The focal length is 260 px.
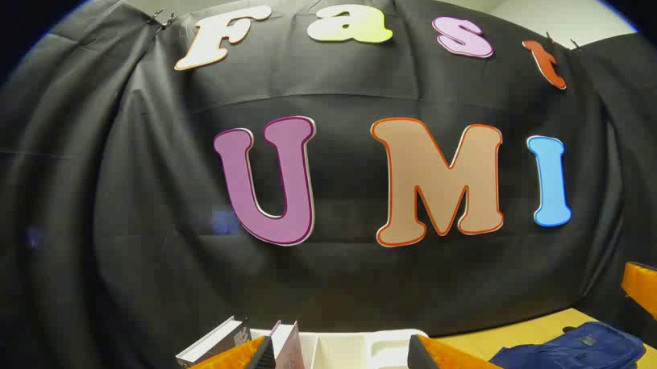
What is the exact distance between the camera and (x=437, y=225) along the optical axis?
54.3 centimetres

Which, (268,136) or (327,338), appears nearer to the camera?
(327,338)

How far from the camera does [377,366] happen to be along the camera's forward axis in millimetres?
265

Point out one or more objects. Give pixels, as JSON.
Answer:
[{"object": "schoolbag", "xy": [575, 357]}]

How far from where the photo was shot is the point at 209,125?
62.9cm

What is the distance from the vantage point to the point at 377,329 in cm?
55.0

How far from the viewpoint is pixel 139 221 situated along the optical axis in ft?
1.720

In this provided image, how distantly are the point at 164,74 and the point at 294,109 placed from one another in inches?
19.58

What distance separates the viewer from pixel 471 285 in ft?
1.769

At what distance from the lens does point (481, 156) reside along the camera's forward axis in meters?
0.556

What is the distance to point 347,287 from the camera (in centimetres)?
56.6

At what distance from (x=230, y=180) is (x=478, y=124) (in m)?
0.643

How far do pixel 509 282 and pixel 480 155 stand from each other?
0.400 metres

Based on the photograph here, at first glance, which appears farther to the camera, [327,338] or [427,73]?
[427,73]

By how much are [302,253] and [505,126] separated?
2.166ft

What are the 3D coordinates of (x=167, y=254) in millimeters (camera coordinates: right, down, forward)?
(-426, 186, 557)

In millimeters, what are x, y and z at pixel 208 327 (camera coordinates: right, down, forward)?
(-345, 429, 554)
